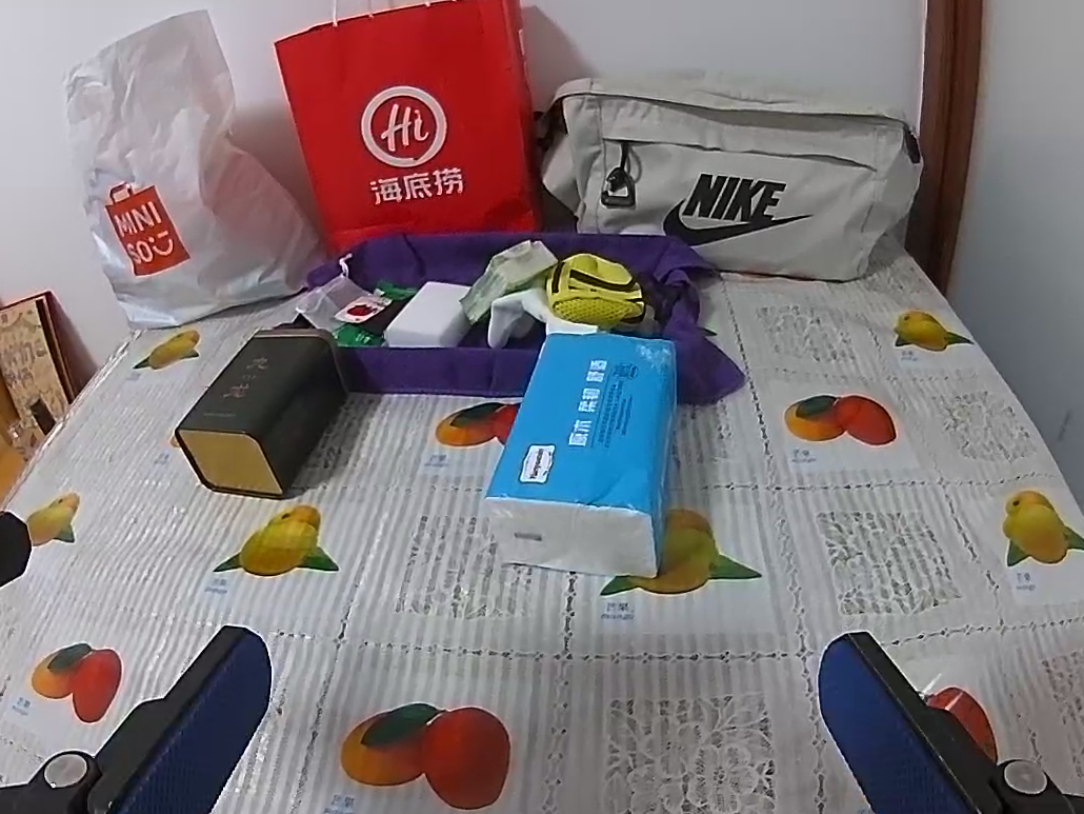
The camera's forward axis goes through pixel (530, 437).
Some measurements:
**Question:** position of the blue tissue pack wrt camera, x right, y down, z forward, units cm?
**Answer:** [1.5, 2.3, 32.6]

**Question:** Relative to the camera, where is the grey Nike pouch? Axes are x right, y down, z forward; units are cm.
**Answer:** [20.9, -24.4, 53.2]

